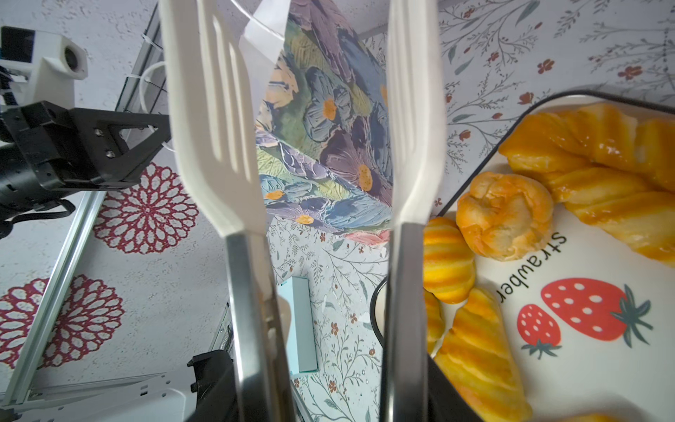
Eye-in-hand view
Camera frame question: should the TCP go up or down to point at the tray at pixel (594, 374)? Format: JSON

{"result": "down"}

What advance is still needed to bring the fingertips level with the golden roll at pixel (448, 255)? I need it in mm. Format: JSON

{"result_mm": 143}

Tell me the along-axis distance from the gripper's tips to the tray. I need it in mm. Format: JSON

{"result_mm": 51}

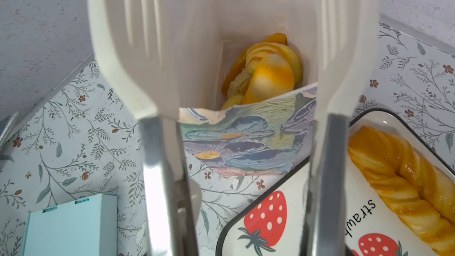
What advance is still needed to bring the fingertips level with the croissant at pixel (416, 191)? I need it in mm. Format: JSON

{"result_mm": 161}

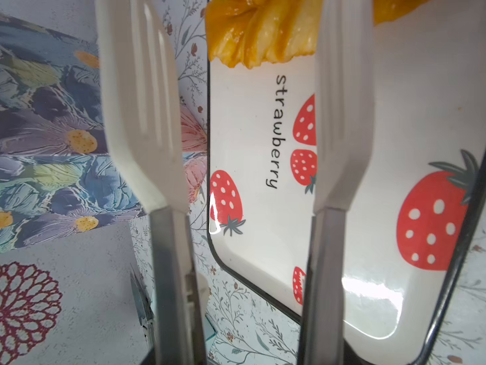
What advance is still needed to bring the fingertips level with the strawberry tray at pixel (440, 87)? I need it in mm. Format: JSON

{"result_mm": 95}

